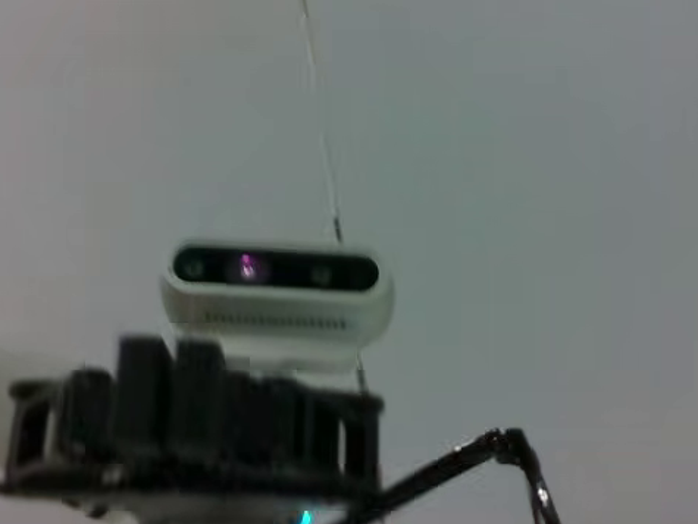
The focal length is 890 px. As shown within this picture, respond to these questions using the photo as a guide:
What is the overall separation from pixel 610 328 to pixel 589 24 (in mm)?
240

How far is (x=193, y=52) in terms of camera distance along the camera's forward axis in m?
0.697

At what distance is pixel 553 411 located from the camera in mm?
713

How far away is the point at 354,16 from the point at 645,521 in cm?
46.6

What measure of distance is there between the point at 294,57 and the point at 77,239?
0.223 metres

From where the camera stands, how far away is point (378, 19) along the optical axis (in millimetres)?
690

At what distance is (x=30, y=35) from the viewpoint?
69.3cm

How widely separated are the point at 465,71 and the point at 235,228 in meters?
0.217

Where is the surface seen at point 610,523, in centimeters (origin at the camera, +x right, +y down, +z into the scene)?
(21.2, 21.2, 72.2)

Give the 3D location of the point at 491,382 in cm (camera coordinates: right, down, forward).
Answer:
(11.4, 9.7, 71.0)

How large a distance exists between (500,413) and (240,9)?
1.241 ft

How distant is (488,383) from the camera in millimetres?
710

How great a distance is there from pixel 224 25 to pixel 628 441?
0.460 meters

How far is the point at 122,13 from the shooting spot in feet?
2.276

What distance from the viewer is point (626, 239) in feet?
2.310

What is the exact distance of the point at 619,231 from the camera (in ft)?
2.307

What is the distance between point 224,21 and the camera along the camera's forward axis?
0.695 metres

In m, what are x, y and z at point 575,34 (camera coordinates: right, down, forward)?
(0.176, -0.177, 0.687)
